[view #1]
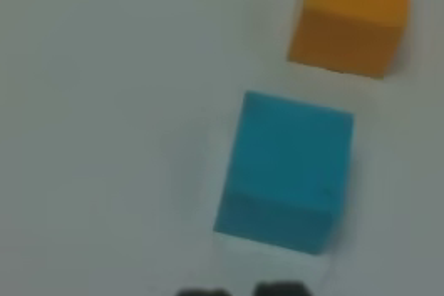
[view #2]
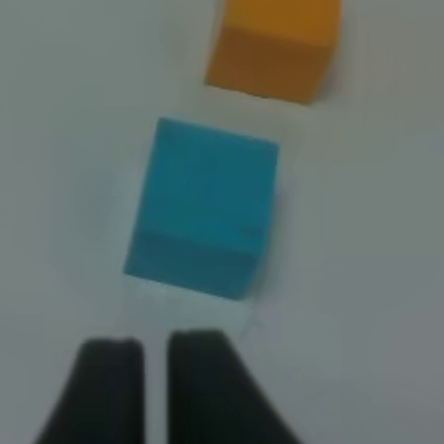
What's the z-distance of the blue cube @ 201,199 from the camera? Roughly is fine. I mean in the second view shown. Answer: 35 centimeters
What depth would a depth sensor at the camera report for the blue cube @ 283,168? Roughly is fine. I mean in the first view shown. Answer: 35 centimeters
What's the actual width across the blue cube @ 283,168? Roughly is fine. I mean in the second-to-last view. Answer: 4 centimeters
